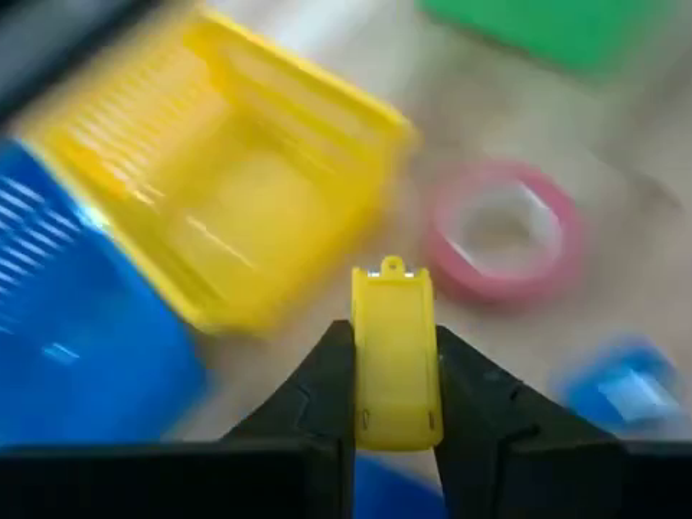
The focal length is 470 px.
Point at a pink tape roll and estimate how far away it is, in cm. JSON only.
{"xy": [503, 232], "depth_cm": 21.8}
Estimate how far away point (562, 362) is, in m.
0.187
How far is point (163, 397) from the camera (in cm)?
19.4
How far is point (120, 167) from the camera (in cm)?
25.5
